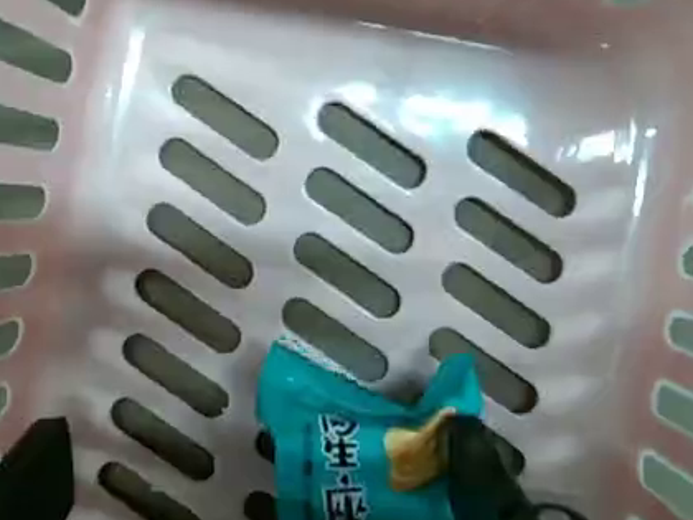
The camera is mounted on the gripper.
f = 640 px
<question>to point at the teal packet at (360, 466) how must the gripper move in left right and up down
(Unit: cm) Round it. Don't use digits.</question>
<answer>Right by two centimetres / down by one centimetre.</answer>
